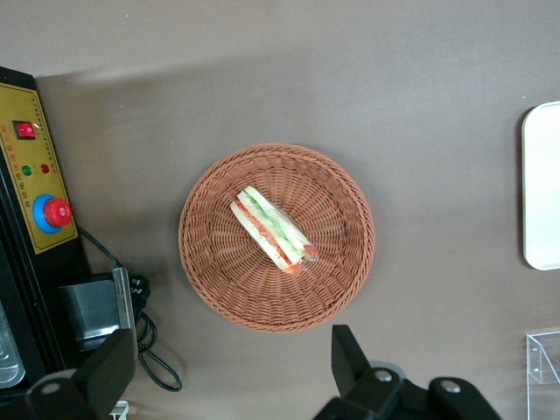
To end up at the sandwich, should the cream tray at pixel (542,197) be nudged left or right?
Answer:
left
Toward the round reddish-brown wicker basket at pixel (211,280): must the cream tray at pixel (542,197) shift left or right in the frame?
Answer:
left
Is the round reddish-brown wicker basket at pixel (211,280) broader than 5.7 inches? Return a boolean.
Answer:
true
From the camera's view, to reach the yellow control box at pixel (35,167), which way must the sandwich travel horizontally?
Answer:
left
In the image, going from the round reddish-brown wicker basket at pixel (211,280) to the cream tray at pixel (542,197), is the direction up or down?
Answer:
up
